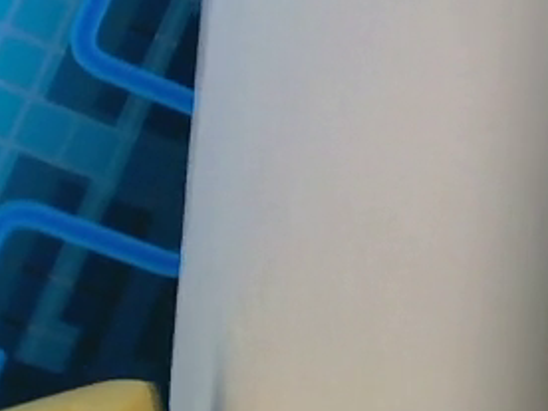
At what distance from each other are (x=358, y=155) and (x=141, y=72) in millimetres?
536

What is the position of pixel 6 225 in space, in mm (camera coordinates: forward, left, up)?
(575, 185, -12)

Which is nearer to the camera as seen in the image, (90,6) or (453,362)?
(453,362)

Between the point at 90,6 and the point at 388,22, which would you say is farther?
the point at 90,6

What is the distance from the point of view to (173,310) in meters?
0.588

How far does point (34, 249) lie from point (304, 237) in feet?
1.750

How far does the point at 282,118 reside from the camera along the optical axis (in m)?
0.078

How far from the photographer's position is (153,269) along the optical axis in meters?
0.586

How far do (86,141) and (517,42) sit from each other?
552 millimetres

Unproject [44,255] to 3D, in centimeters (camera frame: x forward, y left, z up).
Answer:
(57.8, 15.9, -3.4)

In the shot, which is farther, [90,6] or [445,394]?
[90,6]

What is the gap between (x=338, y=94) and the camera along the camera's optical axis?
65 mm

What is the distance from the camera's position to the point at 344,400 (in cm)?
6.5

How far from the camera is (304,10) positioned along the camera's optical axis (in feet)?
0.237

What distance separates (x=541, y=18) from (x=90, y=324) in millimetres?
563

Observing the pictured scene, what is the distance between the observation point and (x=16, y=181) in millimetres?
574

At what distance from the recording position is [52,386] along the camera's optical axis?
0.582m

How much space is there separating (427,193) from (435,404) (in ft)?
0.050

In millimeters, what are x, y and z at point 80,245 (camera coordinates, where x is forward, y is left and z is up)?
(580, 136, -27)

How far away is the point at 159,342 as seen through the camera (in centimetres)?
58.8
